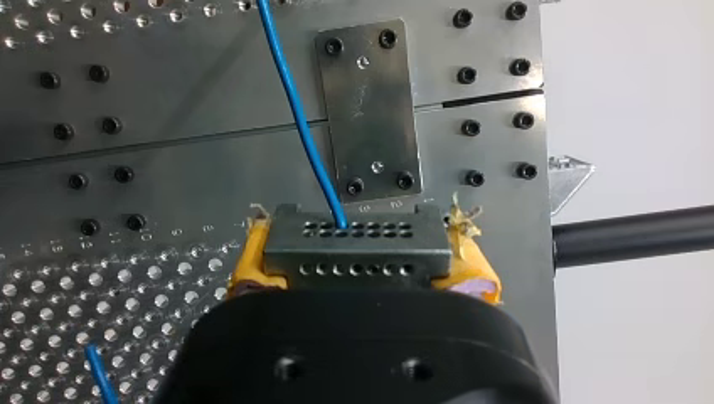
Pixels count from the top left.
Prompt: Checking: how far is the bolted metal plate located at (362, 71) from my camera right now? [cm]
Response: 29.1 cm.

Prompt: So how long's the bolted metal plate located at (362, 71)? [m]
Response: 0.099 m.

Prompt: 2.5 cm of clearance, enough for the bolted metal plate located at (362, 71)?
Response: No.

